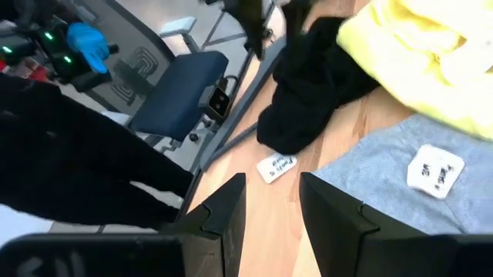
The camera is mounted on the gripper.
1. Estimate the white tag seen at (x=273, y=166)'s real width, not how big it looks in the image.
44 millimeters.
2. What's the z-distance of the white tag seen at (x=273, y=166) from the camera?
339 millimeters.
